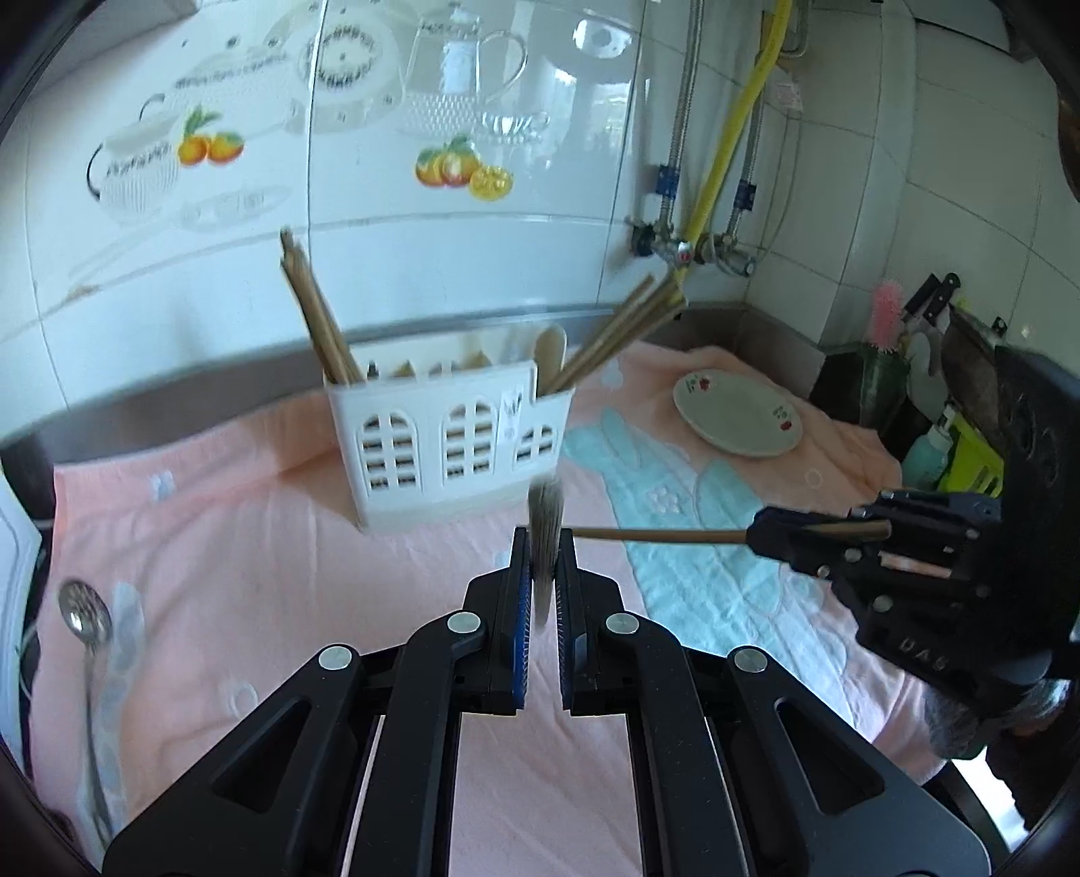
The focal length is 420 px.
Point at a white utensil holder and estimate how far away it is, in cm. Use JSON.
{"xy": [447, 440], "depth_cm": 30.0}
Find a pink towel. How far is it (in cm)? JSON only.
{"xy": [249, 564], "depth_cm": 26.7}
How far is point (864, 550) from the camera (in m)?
0.125
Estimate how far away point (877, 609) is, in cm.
9.5
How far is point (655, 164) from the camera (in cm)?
41.2
